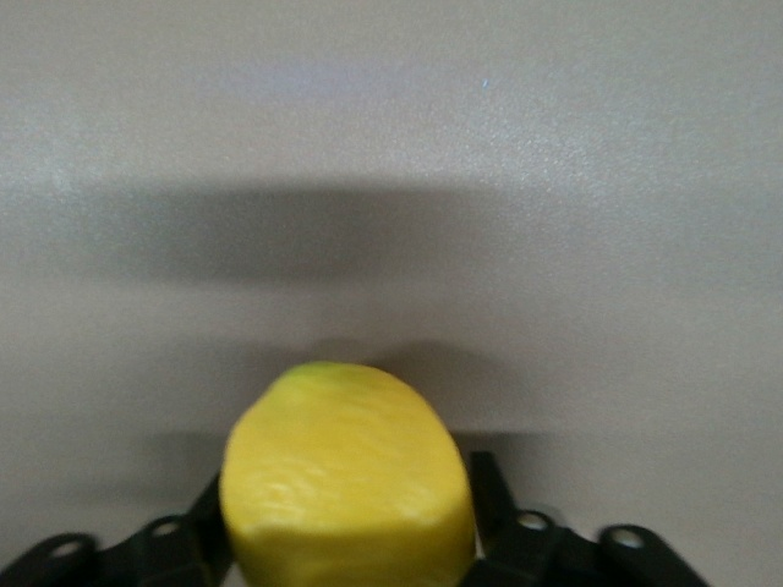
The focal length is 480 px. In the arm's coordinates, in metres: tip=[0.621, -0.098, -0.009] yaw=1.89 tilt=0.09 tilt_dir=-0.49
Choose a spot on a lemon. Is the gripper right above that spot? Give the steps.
Lemon: pixel (346, 489)
Spot straight below the gripper: (363, 467)
Gap right in the image ≈ 0.003 m
Gap up in the image ≈ 0.026 m (measured in the arm's xy plane; from this camera angle, the point appears below the landing spot)
Image right, in the arm's axes = (cos(yaw), sin(yaw)) = (cos(1.89), sin(1.89)) = (-0.314, 0.949)
Image up, in the arm's axes = (-sin(yaw), cos(yaw)) = (-0.949, -0.314)
Move = gap right × image right + gap up × image up = 0.003 × (-0.314, 0.949) + 0.026 × (-0.949, -0.314) = (-0.026, -0.005) m
Target = tip + move = (0.621, -0.098) + (-0.026, -0.005) = (0.595, -0.103) m
Distance to move = √((-0.026)² + (-0.005)²) = 0.026 m
Lined up (within 0.02 m)? 0.026 ≥ 0.02, so no
